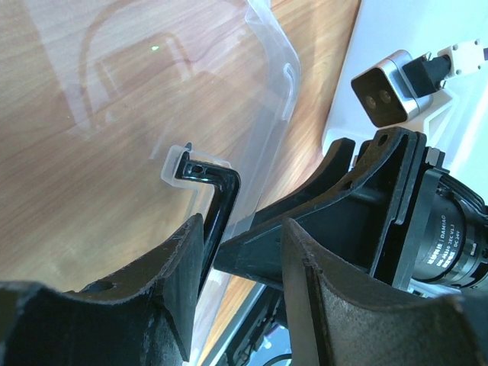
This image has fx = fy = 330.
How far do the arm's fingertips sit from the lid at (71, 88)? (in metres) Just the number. 0.086
